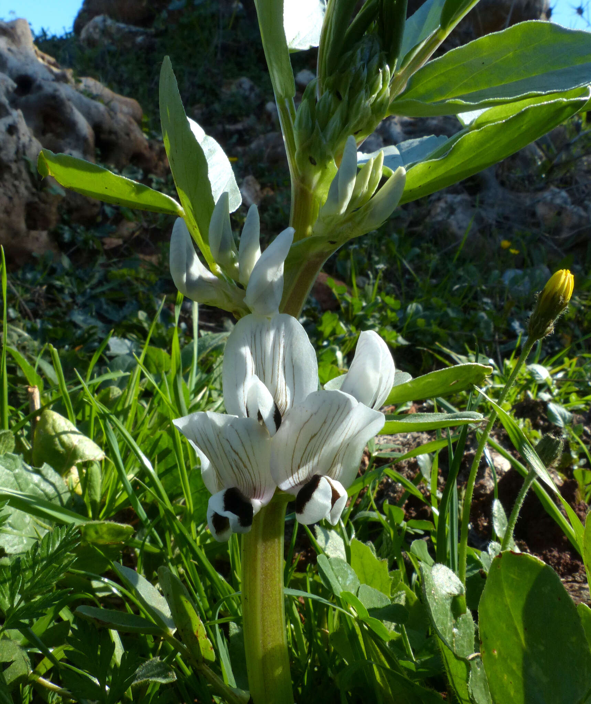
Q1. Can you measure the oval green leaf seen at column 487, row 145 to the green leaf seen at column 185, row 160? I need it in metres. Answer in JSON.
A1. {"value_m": 0.066}

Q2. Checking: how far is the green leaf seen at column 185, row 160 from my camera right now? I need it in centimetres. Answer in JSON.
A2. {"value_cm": 15.4}

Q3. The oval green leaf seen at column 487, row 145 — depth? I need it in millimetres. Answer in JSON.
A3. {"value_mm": 155}

